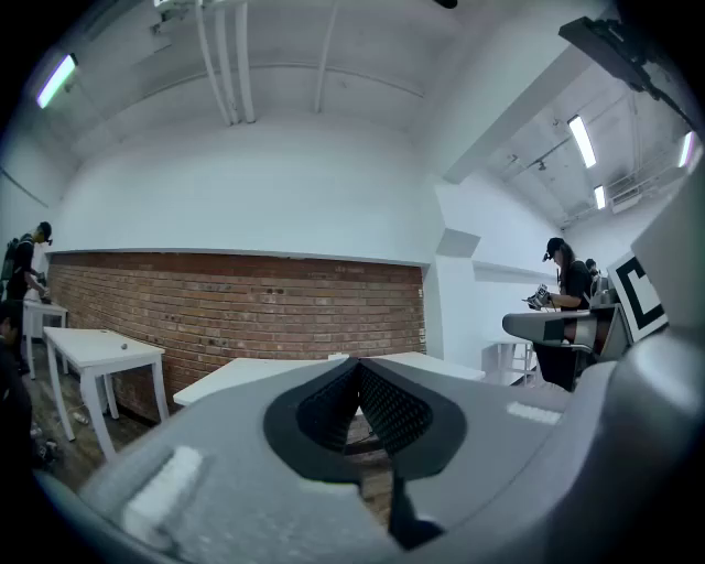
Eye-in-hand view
1. What's the distance to the brick wall at (238, 308) from the camera position? I need it in mm. No need to be exact. Leave out the unit.
901
2. Which lies at a shorter distance from the camera: point (316, 288) or point (489, 337)?
point (316, 288)
3. distance from camera to point (304, 305)? I need it in mm. No need to be exact. Leave out the unit.
1007
